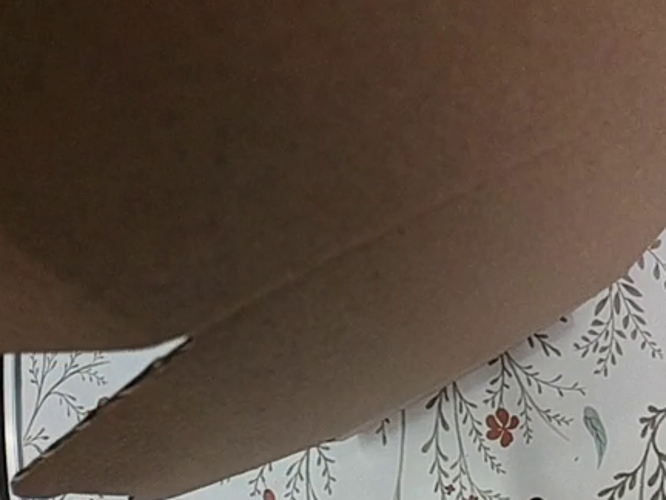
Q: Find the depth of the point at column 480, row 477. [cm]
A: The point at column 480, row 477 sits about 18.8 cm away.
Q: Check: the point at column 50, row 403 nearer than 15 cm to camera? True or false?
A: false
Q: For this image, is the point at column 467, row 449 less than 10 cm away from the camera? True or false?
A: false
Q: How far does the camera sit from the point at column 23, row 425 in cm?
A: Roughly 24.2 cm from the viewpoint.
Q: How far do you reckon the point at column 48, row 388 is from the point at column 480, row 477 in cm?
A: It's about 21.7 cm.
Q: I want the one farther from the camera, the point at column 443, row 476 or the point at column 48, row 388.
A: Probably the point at column 48, row 388.
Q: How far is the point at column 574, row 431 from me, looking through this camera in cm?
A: 18.5 cm.
